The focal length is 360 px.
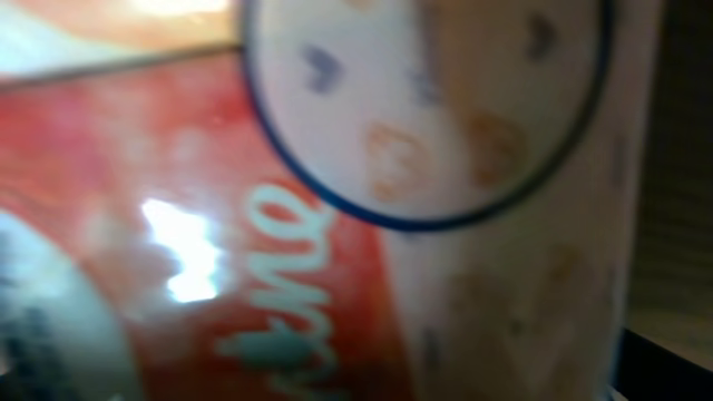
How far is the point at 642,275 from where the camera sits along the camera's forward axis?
3.55 inches

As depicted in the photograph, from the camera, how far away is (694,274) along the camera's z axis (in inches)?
3.51

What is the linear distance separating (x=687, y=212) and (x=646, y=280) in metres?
0.019

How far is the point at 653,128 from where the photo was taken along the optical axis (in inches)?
3.03

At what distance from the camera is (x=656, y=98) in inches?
2.94

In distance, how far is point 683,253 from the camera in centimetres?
8.7

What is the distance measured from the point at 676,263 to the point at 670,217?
13 millimetres

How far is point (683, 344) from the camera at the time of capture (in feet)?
0.316

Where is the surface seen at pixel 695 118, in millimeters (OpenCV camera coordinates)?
(73, -17, 76)

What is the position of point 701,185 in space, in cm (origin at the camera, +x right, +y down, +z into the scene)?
(7.9, -0.3, 8.1)

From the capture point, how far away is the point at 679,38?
7.1 centimetres

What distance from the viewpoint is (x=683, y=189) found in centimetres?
8.2

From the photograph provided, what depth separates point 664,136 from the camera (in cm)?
7.8

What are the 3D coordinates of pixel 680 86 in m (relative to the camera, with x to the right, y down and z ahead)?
(0.067, -0.023, 0.074)

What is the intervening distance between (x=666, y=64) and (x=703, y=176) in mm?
28
